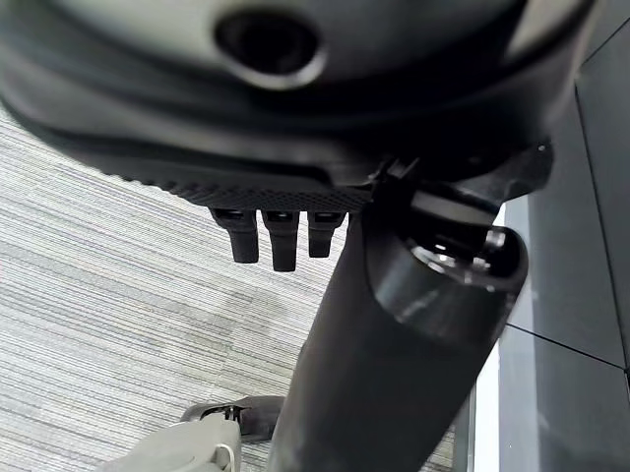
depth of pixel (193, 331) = 0.572m
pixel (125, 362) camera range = 0.528m
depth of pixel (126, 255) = 0.580m
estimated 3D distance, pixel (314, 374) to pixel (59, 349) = 0.650m
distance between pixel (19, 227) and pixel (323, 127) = 0.757m
